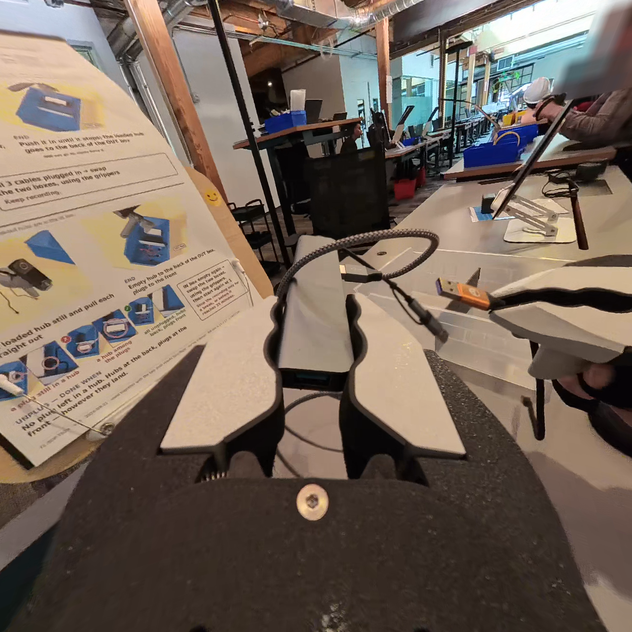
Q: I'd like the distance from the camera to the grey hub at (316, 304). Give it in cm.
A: 12.0
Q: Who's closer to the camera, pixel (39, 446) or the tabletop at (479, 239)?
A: pixel (39, 446)
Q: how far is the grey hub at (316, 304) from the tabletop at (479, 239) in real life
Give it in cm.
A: 95.8
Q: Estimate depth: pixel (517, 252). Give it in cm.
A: 75.1
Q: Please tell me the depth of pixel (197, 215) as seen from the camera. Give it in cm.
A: 35.1
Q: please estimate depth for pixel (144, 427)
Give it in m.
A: 0.066
